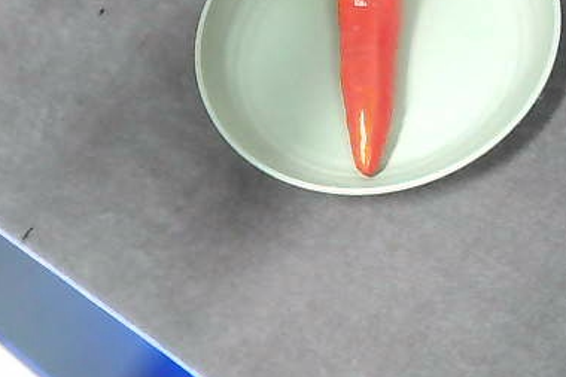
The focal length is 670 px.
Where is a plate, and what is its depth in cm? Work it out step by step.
Position in the image: (472, 49)
Edges: (195, 62), (553, 62)
Apparent size = 553 - 195 = 358 px
Real size ≈ 19.2 cm
Depth = focal length * real size / apparent size = 670 * 19.2 / 358 = 35.9 cm
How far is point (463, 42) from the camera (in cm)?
37.6
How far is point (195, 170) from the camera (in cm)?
39.1
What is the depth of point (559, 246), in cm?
33.5
